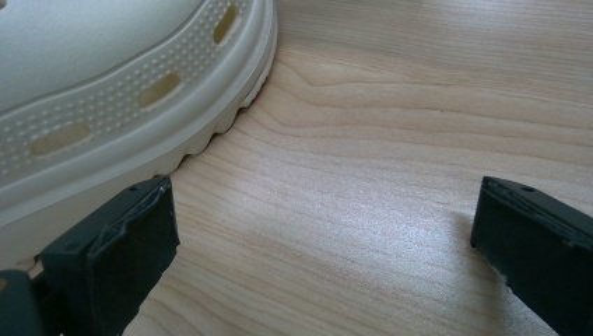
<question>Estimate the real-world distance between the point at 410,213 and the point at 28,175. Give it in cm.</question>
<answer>13.2 cm.</answer>
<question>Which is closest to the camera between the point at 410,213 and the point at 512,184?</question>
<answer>The point at 512,184.</answer>
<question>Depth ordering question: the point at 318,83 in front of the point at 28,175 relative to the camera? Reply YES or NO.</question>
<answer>NO.</answer>
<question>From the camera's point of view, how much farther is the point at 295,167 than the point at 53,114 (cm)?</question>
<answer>2.9 cm.</answer>
